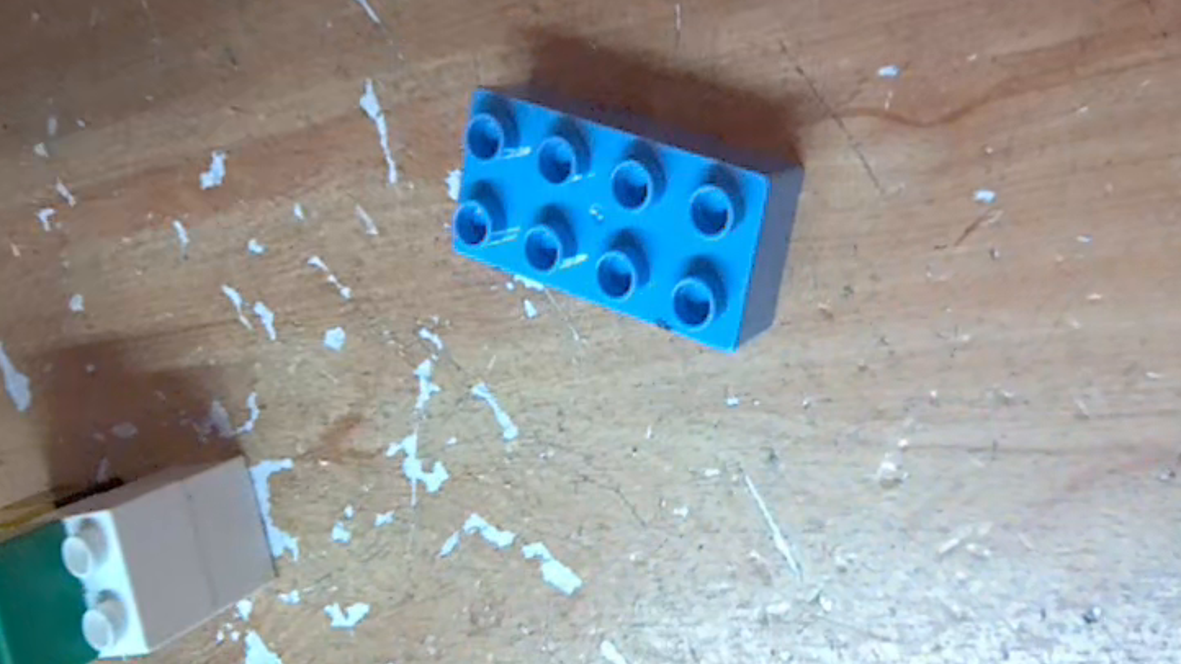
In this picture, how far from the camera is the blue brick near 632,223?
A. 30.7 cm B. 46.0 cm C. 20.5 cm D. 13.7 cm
C
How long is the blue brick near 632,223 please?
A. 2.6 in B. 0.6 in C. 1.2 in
A
